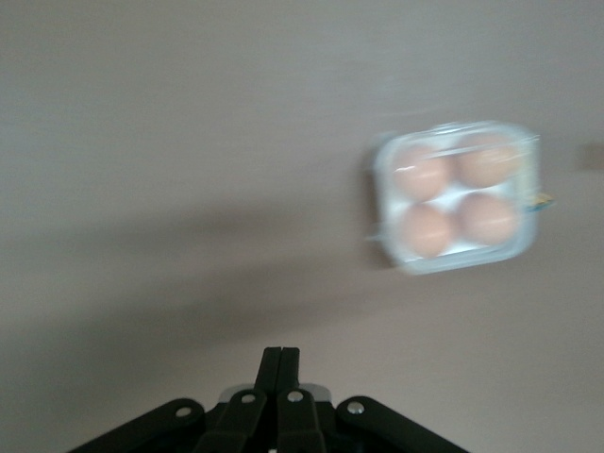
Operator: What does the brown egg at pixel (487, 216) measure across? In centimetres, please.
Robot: 4.6 cm
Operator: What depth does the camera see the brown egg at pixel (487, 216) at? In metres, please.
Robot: 0.271 m
